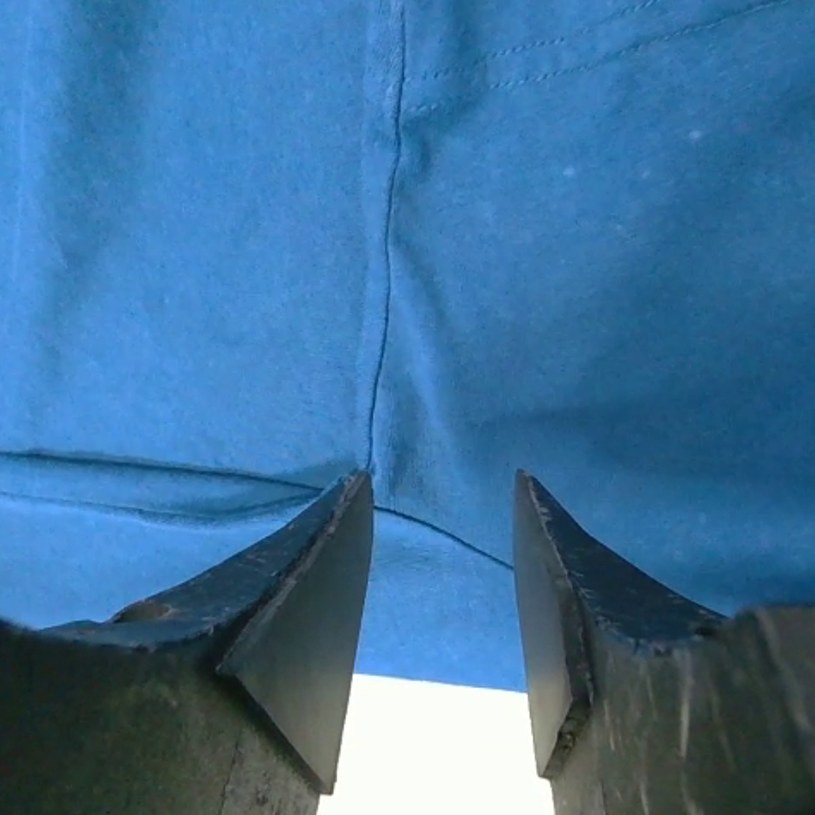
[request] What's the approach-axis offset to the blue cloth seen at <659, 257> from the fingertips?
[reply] Along where the gripper points, the separation between its tips and the blue cloth seen at <659, 257> is 38 mm.
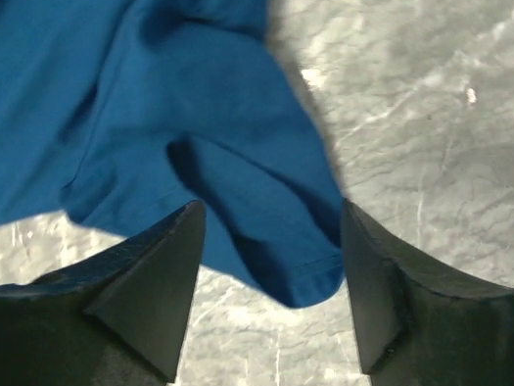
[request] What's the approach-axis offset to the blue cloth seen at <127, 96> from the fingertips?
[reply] Along where the gripper points, the separation between its tips and the blue cloth seen at <127, 96> is 87 mm.
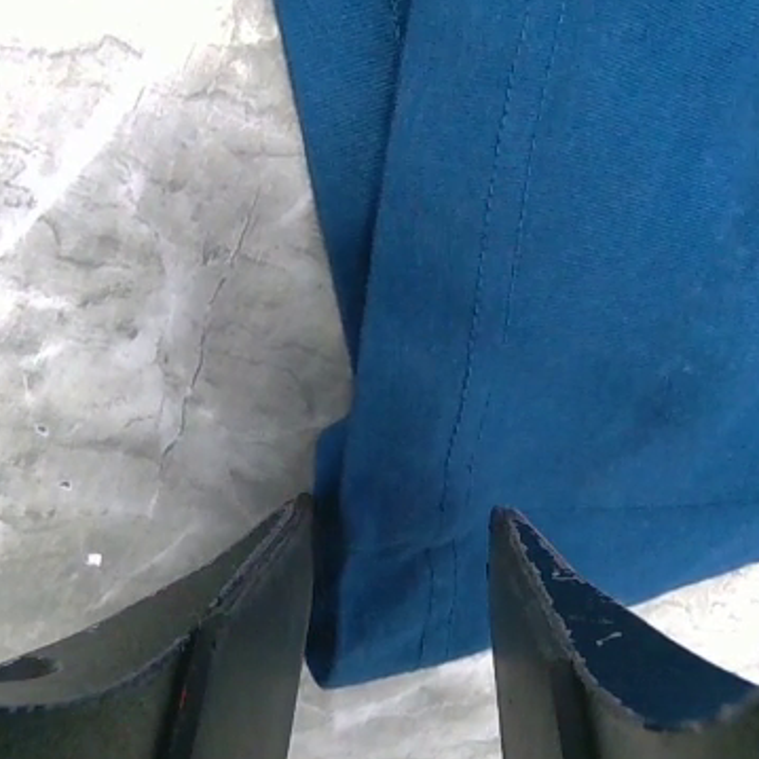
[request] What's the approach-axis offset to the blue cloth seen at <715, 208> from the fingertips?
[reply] Along where the gripper points, the separation between its tips and the blue cloth seen at <715, 208> is 50 mm.
